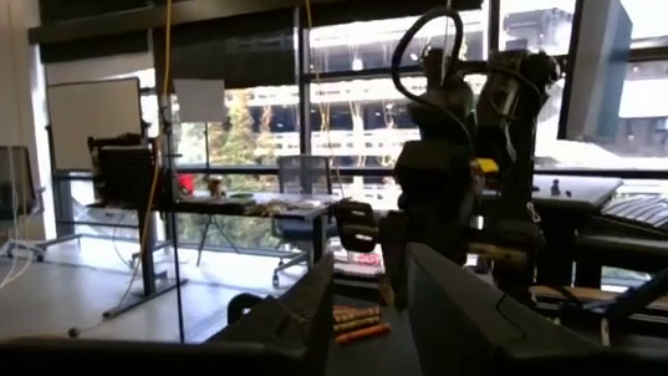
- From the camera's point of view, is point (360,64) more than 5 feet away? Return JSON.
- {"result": true}
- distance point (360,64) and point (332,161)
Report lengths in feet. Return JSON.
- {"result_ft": 2.8}
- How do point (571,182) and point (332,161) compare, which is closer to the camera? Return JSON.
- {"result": "point (571,182)"}
